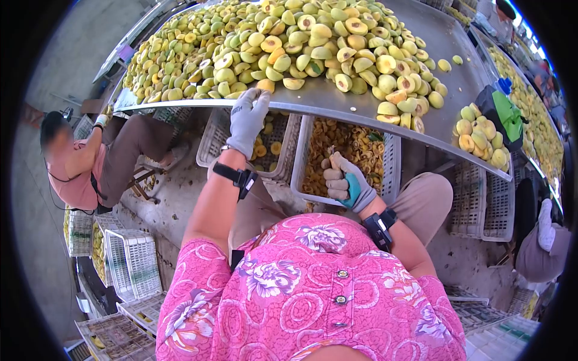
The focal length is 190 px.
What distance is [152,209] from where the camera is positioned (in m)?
1.007

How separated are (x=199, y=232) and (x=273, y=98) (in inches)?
17.49

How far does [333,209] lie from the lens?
852mm

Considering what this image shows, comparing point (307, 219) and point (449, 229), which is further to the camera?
point (449, 229)

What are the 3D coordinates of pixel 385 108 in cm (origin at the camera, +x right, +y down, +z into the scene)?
(24.0, -19.9, 41.4)

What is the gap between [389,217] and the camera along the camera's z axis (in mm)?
350

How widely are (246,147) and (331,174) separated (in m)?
0.194

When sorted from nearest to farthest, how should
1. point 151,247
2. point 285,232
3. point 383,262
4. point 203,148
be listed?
point 383,262 → point 285,232 → point 203,148 → point 151,247

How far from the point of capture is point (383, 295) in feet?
0.595

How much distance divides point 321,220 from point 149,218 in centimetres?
128.4

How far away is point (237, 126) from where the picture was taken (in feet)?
1.183

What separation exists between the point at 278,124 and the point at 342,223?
743 millimetres

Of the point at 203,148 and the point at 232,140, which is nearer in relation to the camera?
the point at 232,140

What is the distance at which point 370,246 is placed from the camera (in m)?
0.312

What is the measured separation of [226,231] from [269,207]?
0.168m

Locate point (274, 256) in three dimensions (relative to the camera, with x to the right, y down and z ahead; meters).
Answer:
(-0.027, 0.099, 0.238)

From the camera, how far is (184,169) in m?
1.035

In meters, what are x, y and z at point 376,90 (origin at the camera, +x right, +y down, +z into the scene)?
(0.241, -0.273, 0.453)

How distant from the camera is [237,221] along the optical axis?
46.7cm

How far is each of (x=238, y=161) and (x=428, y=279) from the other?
429 millimetres

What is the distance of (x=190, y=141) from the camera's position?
1063mm

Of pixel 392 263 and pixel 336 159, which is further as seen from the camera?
pixel 336 159

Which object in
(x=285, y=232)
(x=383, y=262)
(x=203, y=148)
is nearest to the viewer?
(x=383, y=262)
